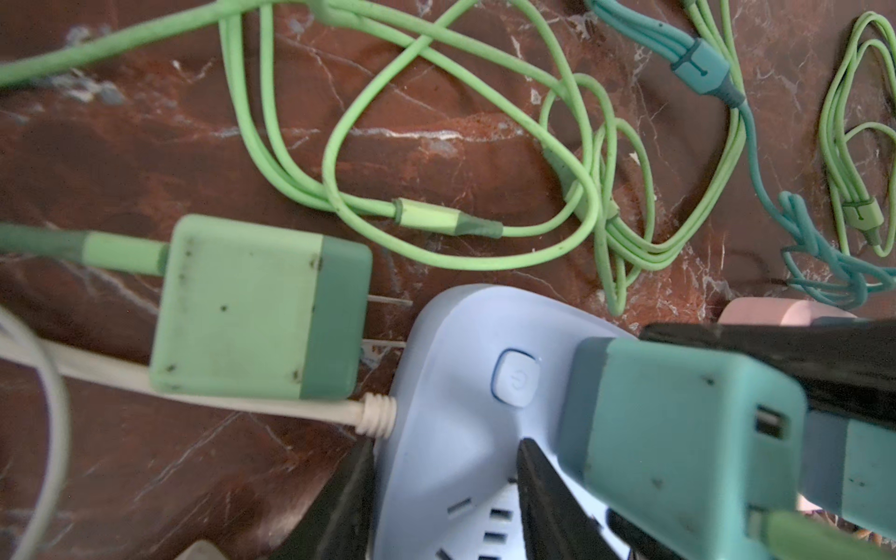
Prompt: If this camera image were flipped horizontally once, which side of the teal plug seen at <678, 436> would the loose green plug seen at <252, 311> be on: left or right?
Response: right

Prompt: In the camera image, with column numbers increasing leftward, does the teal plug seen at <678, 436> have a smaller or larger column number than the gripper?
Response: smaller

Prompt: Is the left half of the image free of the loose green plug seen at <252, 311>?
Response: no

